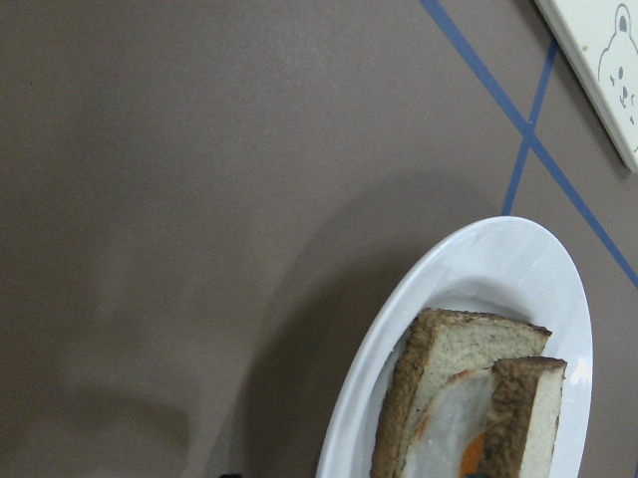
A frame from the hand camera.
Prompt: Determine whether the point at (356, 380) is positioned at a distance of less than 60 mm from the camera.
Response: nope

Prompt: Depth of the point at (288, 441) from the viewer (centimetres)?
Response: The camera is 18.4 cm from the point at (288, 441).

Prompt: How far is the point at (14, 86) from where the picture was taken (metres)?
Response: Around 0.120 m.

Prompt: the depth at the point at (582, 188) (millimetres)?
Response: The point at (582, 188) sits about 348 mm away.

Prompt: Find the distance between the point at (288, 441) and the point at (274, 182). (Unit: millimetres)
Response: Around 102 mm, point to point.

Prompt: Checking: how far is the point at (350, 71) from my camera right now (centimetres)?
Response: Its depth is about 19.4 cm.

